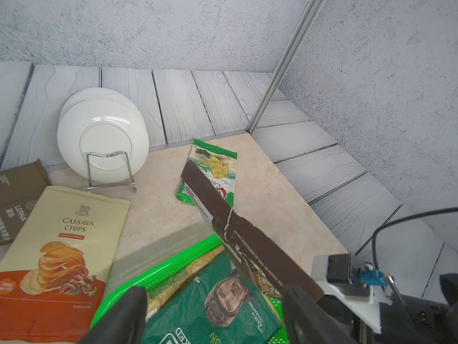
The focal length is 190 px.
Input: Give the end-effector-frame move to the cream-and-orange chips bag at 36,304, all three parts. Reply in plain English.
Output: 30.5 centimetres to the left, 24.6 centimetres down and 15.0 centimetres forward in the hand's frame.
